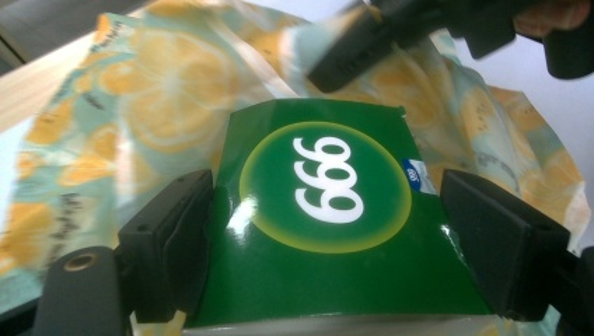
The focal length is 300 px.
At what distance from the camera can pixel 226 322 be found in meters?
0.06

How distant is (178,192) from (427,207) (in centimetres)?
6.5

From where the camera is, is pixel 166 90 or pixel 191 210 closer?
pixel 191 210

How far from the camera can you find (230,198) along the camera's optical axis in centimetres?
8.0

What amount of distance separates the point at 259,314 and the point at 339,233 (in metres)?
0.03

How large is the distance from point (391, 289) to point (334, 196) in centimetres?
2.5

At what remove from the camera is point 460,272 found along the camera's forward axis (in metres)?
0.07

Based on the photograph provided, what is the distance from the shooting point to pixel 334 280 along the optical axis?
63 millimetres

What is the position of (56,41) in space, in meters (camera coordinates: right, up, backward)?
(-1.008, 0.533, -1.269)

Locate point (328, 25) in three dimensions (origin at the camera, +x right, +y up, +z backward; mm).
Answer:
(14, 61, -130)

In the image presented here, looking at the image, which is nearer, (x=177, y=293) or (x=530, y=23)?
(x=177, y=293)

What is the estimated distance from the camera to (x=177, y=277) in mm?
63

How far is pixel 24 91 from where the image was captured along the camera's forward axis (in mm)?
299

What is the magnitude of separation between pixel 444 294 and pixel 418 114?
0.10m

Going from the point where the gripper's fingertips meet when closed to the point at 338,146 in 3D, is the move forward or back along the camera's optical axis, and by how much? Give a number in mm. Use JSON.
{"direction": "back", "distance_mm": 23}

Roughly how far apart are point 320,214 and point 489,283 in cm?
4.2

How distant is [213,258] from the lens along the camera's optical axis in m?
0.07

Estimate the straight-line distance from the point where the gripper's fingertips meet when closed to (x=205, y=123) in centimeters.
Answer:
5.4

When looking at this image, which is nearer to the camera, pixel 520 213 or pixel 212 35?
pixel 520 213

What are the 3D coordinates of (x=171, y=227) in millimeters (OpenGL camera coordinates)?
(-27, -13, -65)

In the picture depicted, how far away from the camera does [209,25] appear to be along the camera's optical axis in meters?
0.13

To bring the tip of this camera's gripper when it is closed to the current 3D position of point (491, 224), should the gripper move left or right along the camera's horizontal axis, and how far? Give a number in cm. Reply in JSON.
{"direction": "right", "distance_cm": 3.4}

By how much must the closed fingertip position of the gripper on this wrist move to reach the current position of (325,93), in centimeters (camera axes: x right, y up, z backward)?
(0.3, 4.1, -2.9)

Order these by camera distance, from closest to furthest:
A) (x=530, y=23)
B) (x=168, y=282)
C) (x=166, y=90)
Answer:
(x=168, y=282) → (x=166, y=90) → (x=530, y=23)

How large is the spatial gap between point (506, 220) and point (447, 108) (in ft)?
0.29

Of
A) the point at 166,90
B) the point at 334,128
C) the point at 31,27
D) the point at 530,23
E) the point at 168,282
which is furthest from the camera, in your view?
the point at 31,27

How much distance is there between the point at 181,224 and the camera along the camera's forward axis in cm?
6.8
